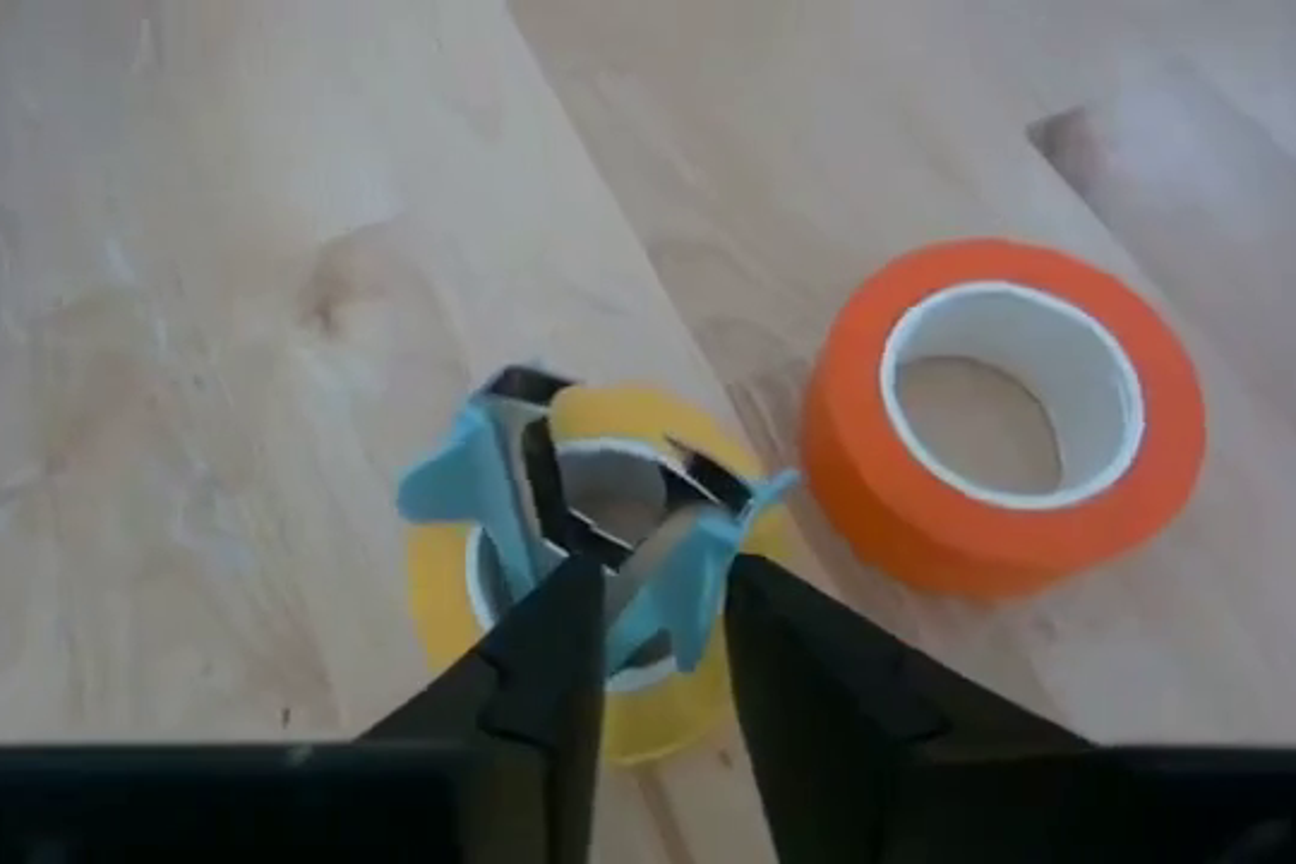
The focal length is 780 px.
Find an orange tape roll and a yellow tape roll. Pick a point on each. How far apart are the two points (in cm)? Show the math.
Orange tape roll: at (1004, 303), depth ≈ 13.9 cm
Yellow tape roll: at (658, 716), depth ≈ 12.3 cm
Gap in the image plane ≈ 9.3 cm
Depth gap = 13.9 − 12.3 = 1.6 cm
Total distance = √(gap in the image plane² + depth gap²) = √(9.3² + 1.6²) = 9.4 cm
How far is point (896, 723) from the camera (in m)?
0.060
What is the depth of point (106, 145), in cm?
20.5
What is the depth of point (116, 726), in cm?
14.5
